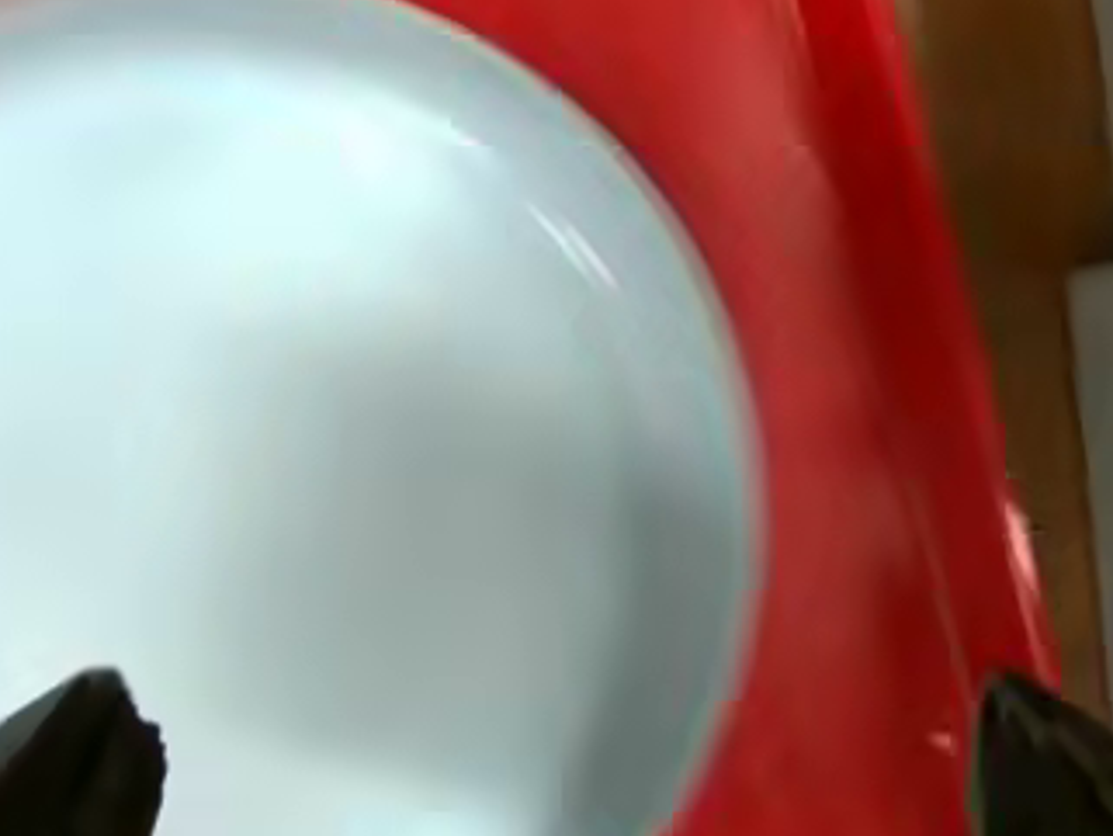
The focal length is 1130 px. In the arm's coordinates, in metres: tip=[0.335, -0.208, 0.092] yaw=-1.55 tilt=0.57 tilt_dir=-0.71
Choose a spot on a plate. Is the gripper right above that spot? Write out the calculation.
Plate: at (147, 431)
Spot straight below the gripper: (318, 501)
Gap right in the image ≈ -0.028 m
Gap up in the image ≈ 0.014 m
Image right, in the arm's axes = (cos(yaw), sin(yaw)) = (cos(-1.55), sin(-1.55)) = (0.021, -1.000)
Image up, in the arm's axes = (-sin(yaw), cos(yaw)) = (1.000, 0.021)
Move = gap right * image right + gap up * image up = -0.028 * (0.021, -1.000) + 0.014 * (1.000, 0.021) = (0.013, 0.028) m
Target = tip + move = (0.335, -0.208) + (0.013, 0.028) = (0.348, -0.180) m
Distance to move = sqrt(0.013^2 + 0.028^2) = 0.031 m
Lined up (within 0.02 m)? 0.031 >= 0.02, so no
